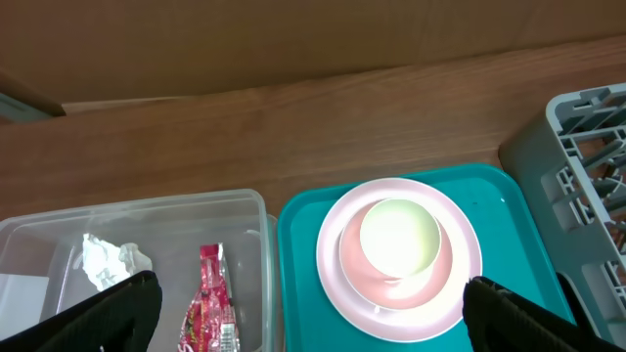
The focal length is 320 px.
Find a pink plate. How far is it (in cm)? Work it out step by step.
Position in the image: (416, 324)
Endpoints: (364, 332), (429, 187)
Size in pixels = sqrt((429 - 364)^2 + (332 - 187)^2) = 159 px
Physical size ≈ 18.3 cm
Distance from the camera = focal length * physical size / size in pixels = 320 * 18.3 / 159 = 36.8 cm
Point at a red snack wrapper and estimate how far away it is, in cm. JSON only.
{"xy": [209, 333], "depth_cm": 35.7}
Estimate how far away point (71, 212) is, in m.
0.36
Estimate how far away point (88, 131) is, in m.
0.53
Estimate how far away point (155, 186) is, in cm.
47.0
